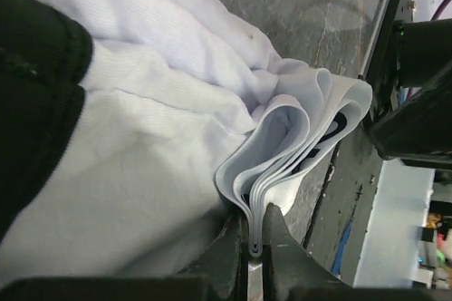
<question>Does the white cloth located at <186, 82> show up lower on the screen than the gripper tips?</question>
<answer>no</answer>
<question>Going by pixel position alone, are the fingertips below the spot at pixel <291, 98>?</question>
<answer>yes</answer>
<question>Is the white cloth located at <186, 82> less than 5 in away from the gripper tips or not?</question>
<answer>yes</answer>
